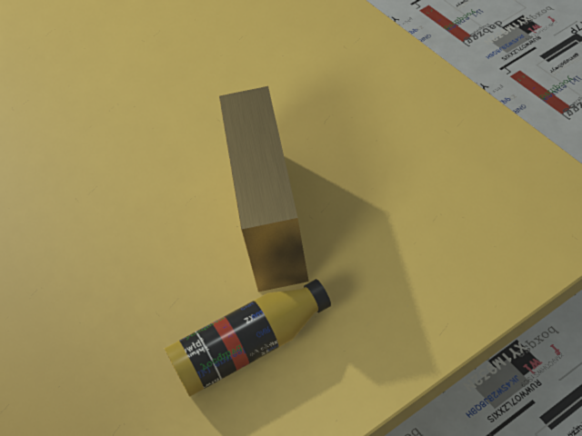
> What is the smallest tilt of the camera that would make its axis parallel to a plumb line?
Approx. 38°.
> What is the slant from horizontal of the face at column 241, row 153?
Approx. 0°.
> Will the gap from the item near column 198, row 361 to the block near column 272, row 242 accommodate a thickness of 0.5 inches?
Yes.
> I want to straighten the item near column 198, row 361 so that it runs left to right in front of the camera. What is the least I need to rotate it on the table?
Approx. 29°.
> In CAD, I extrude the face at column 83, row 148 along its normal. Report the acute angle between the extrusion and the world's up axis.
Approx. 0°.
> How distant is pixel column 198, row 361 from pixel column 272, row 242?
Approx. 5.1 inches.
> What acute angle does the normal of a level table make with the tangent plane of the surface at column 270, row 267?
Approx. 0°.
